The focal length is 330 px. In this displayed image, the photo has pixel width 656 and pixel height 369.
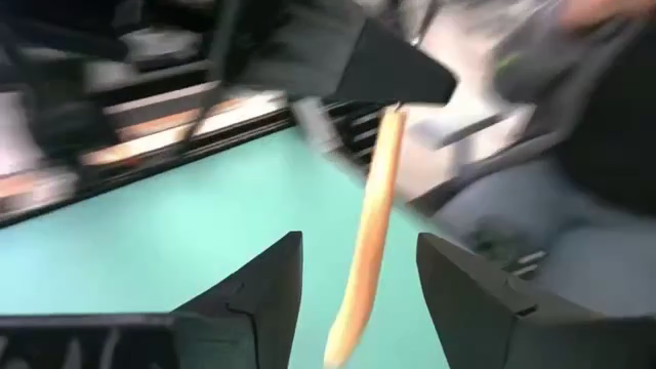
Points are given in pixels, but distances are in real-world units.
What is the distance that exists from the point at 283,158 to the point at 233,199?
0.401 ft

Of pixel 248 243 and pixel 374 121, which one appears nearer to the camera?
pixel 248 243

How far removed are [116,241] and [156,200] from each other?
0.274ft

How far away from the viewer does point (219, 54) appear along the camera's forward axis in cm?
10.9

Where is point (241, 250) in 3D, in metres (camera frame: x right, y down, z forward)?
(-0.107, 0.075, 0.397)

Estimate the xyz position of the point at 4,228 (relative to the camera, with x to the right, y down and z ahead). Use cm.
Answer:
(-44.3, 5.5, 44.6)

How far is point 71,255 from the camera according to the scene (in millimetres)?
401

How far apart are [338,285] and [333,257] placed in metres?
0.039

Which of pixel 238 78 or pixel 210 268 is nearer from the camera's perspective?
pixel 238 78

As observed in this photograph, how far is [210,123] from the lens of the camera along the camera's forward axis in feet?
2.141

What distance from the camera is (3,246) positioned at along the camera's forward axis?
0.419 meters

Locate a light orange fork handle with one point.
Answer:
[366, 241]

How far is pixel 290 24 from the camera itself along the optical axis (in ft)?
0.370

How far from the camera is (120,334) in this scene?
1.36 inches

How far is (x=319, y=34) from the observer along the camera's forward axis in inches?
4.37

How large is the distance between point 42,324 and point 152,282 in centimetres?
38.0

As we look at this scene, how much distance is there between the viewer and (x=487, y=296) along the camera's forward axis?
0.067 metres

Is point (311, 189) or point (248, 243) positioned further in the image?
point (311, 189)
